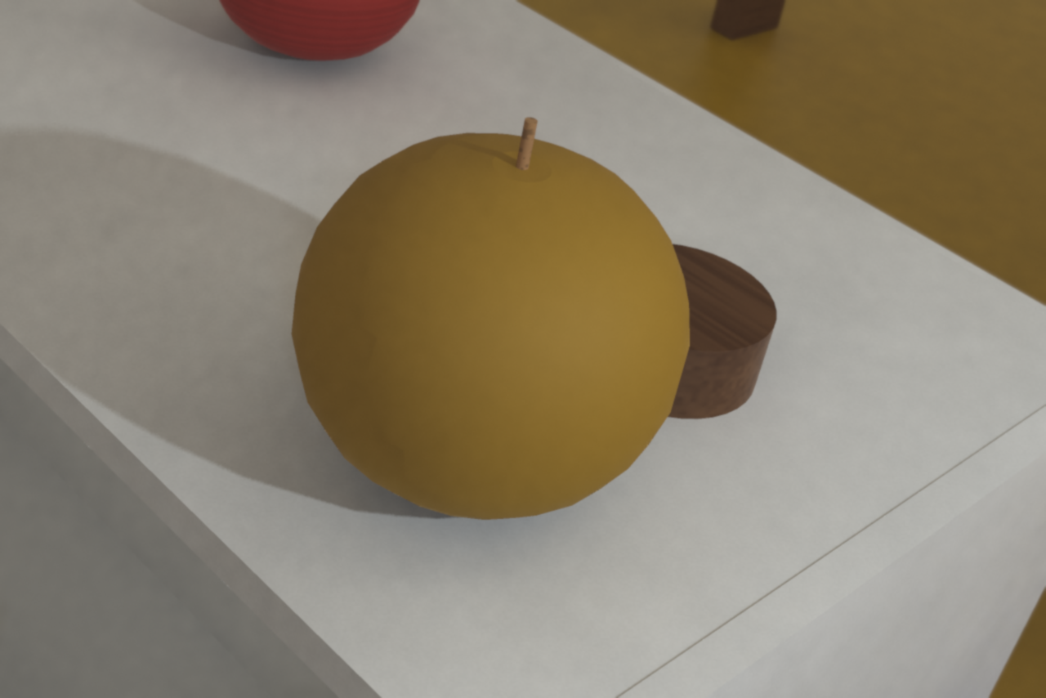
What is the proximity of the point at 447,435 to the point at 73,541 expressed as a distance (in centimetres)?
27.6

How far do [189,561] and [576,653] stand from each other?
225mm

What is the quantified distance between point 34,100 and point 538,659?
240mm

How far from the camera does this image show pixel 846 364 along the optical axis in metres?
0.40

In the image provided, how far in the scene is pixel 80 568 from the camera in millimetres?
510

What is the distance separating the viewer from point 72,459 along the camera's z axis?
53.2cm

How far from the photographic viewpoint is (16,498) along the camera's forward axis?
53.2 centimetres

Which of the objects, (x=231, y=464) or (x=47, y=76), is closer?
(x=231, y=464)

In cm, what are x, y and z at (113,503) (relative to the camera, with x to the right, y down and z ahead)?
(-13.9, 5.2, 51.9)

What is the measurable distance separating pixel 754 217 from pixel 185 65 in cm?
18.0

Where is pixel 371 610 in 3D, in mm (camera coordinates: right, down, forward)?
(-30, 51, 301)

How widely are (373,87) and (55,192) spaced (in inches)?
4.63

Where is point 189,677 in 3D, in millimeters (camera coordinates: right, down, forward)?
(-105, 103, 481)

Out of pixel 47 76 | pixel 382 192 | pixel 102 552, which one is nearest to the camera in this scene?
pixel 382 192

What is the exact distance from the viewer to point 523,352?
0.28 metres

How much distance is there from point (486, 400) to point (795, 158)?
2460mm

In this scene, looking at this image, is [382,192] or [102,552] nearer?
[382,192]

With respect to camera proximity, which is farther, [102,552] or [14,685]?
[102,552]

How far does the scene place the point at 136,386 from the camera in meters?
0.34

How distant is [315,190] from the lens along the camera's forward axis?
1.395 feet

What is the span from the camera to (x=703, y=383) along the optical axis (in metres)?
0.36

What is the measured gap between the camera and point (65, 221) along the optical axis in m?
0.39

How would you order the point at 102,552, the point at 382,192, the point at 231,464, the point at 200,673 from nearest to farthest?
the point at 382,192 < the point at 231,464 < the point at 200,673 < the point at 102,552
